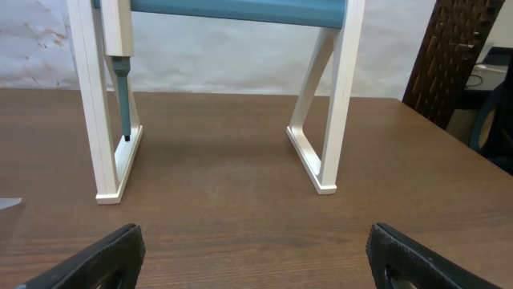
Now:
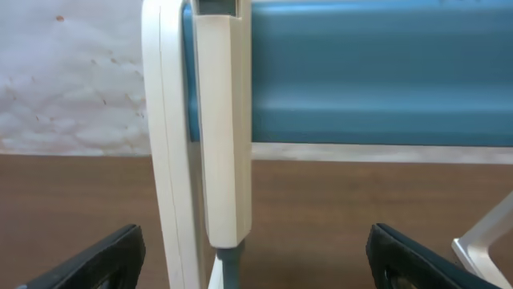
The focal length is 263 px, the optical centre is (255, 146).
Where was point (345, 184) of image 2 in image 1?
[227, 105]
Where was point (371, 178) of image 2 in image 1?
[247, 103]
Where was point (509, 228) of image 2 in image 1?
[304, 105]
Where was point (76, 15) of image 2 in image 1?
out of view
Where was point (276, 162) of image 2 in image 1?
[176, 93]
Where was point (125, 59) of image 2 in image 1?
out of view
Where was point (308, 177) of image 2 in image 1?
[200, 102]
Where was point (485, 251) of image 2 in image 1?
[301, 128]
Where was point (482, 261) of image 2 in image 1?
[298, 133]
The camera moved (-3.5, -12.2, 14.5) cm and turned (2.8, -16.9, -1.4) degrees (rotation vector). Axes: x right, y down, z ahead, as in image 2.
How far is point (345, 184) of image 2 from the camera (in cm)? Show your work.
Same point in image 1: (227, 105)
Lens distortion: small
With the camera's turn undone = (227, 105) rotated by (-2.8, 16.9, 1.4) degrees = (306, 118)
Disparity in y = 118 - 184 = -66 px
Pixels from centre = 118 - 146 = -28 px
Depth = (focal length × move down - pixels from centre × move ahead) / disparity = (263 × (-12.2) - (-28) × 14.5) / (-66) = (-3208.6 - (-406)) / (-66) = -2802.6 / (-66) = 42.5 cm
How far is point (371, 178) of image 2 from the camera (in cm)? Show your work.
Same point in image 1: (247, 103)
Lens distortion: small
With the camera's turn undone = (247, 103) rotated by (-2.8, 16.9, 1.4) degrees = (327, 116)
Disparity in y = 116 - 178 = -62 px
Pixels from centre = 116 - 146 = -30 px
Depth = (focal length × move down - pixels from centre × move ahead) / disparity = (263 × (-12.2) - (-30) × 14.5) / (-62) = (-3208.6 - (-435)) / (-62) = -2773.6 / (-62) = 44.7 cm
